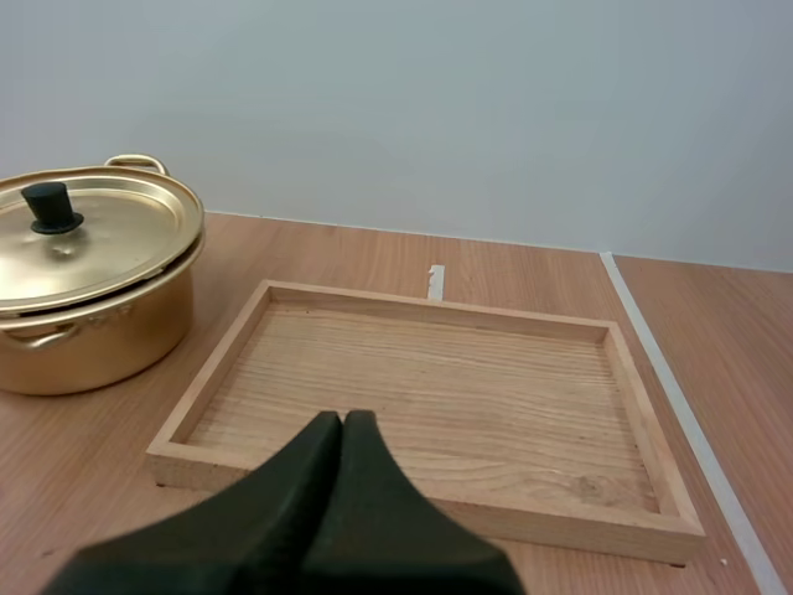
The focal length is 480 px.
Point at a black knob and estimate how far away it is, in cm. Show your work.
Pixel: (47, 201)
Opposite edges: (46, 182), (60, 234)
Apparent size = √((60 - 46)² + (234 - 182)²) = 54 px
Actual size ≈ 3.1 cm
Depth = focal length × actual size / apparent size = 480 × 3.1 / 54 = 27.6 cm
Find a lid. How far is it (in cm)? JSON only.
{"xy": [87, 232], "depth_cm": 29.4}
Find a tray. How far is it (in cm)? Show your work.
Pixel: (516, 415)
Opposite edges: (196, 377), (668, 446)
Apparent size = √((668 - 196)² + (446 - 377)²) = 477 px
Actual size ≈ 26.1 cm
Depth = focal length × actual size / apparent size = 480 × 26.1 / 477 = 26.3 cm
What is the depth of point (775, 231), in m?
0.445
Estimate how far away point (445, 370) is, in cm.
31.4
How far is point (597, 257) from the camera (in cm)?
47.1
